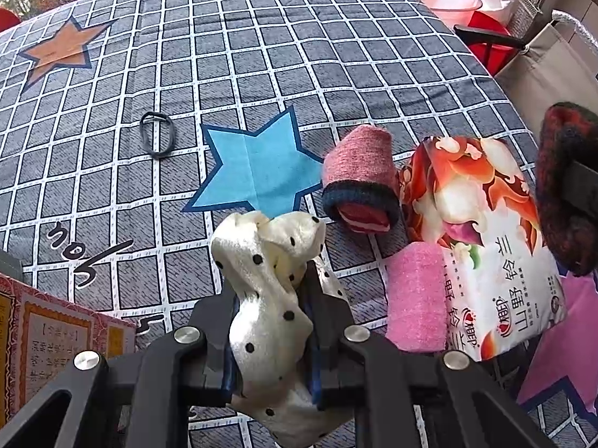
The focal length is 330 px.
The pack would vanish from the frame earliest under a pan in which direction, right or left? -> left
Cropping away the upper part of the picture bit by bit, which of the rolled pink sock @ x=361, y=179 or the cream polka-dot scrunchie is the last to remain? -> the cream polka-dot scrunchie
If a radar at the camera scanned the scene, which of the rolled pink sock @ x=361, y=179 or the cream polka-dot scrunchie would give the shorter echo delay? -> the cream polka-dot scrunchie
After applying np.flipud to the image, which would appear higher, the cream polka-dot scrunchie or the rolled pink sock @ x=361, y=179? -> the cream polka-dot scrunchie
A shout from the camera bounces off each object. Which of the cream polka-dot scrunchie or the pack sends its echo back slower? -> the pack
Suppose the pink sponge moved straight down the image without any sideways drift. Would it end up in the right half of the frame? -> yes
